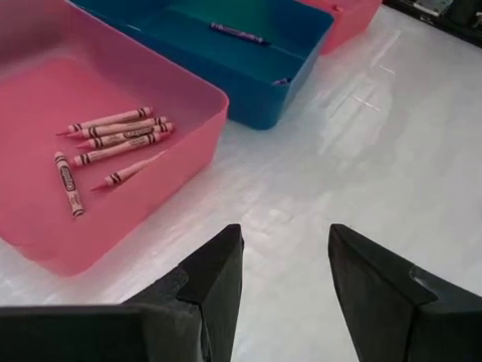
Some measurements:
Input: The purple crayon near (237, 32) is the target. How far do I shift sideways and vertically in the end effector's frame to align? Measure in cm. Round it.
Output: 4 left, then 10 up
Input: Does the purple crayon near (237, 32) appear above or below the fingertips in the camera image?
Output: above
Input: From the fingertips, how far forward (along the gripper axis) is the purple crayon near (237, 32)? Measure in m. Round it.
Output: 0.42
